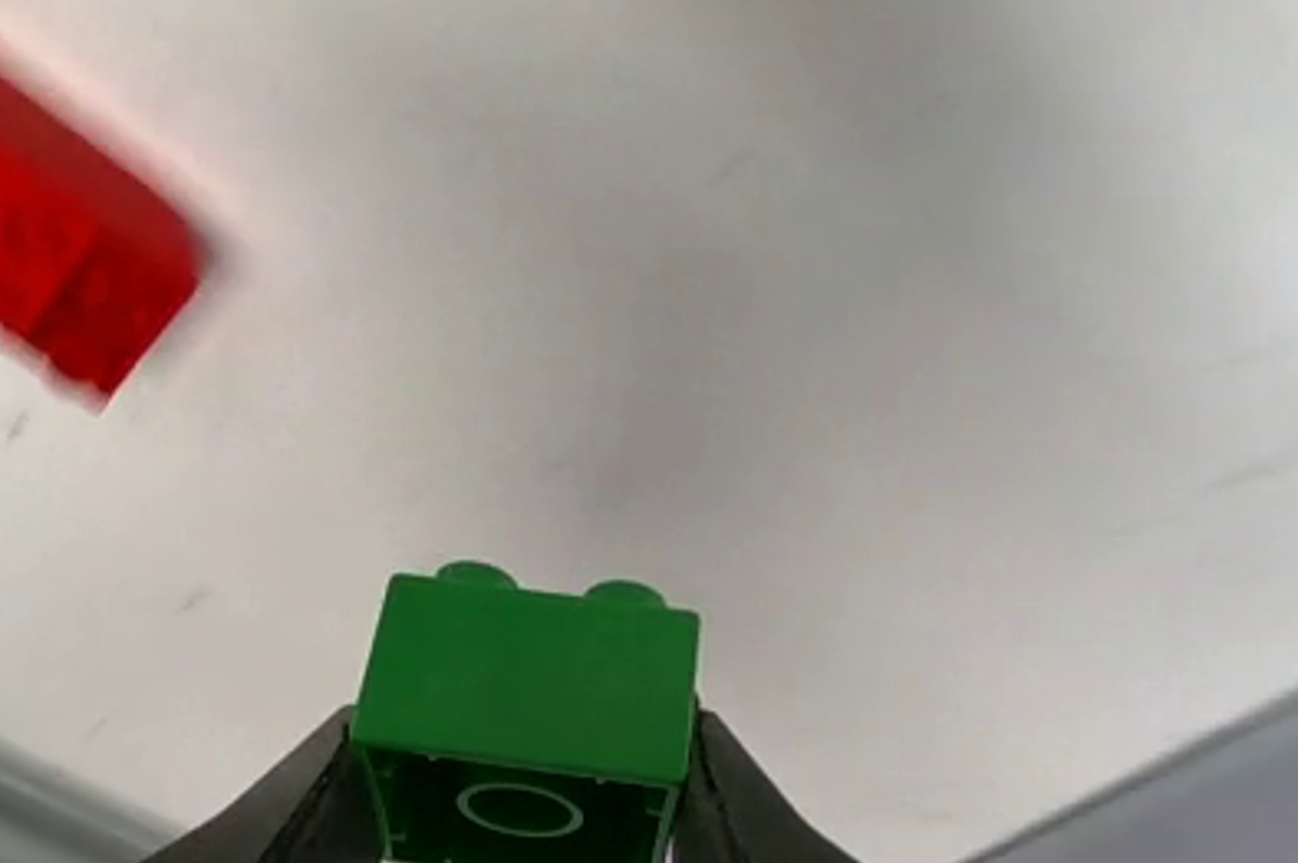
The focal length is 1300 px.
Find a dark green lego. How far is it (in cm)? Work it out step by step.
Pixel: (522, 732)
Endpoints: (361, 701), (690, 748)
Apparent size = sqrt((690 - 361)**2 + (748 - 701)**2) = 332 px
Actual size ~ 3.3 cm
Depth = focal length * actual size / apparent size = 1300 * 3.3 / 332 = 12.9 cm
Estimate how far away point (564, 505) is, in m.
0.246
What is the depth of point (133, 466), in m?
0.250
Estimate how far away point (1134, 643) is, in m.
0.257
